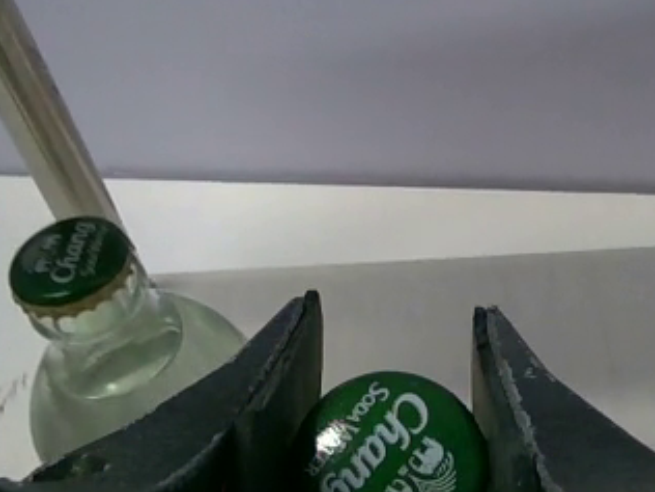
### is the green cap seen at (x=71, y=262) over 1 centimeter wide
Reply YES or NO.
YES.

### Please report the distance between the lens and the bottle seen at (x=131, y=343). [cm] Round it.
Its depth is about 21 centimeters.

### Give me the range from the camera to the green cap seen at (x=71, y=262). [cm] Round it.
The camera is 18 centimeters from the green cap seen at (x=71, y=262).

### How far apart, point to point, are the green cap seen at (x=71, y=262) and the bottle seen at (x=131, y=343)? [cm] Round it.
Approximately 3 centimeters.

